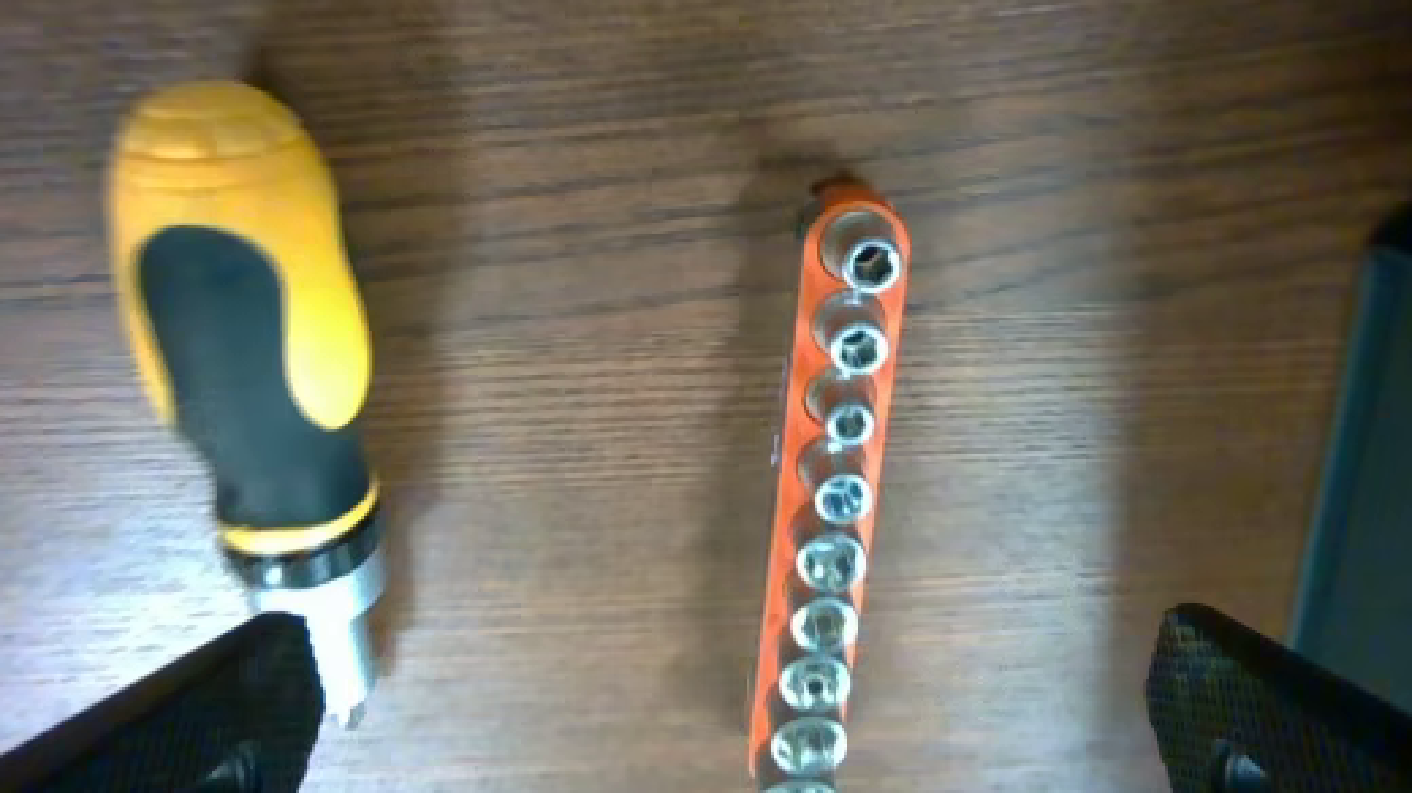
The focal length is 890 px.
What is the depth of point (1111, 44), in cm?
13.3
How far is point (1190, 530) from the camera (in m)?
0.17
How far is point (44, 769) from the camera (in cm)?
6.1
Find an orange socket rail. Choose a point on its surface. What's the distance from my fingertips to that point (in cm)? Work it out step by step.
Where the fingertips would meet: at (731, 656), depth ≈ 9.5 cm
Orange socket rail: at (837, 395), depth ≈ 13.6 cm
Forward = object depth − fingertip depth = 13.6 − 9.5 = 4.1 cm
Right of the fingertips ≈ 1.6 cm
Down from the fingertips ≈ -2.6 cm
Distance = √(forward² + right² + down²) = √(4.1² + 1.6² + (-2.6)²) = 5.1 cm
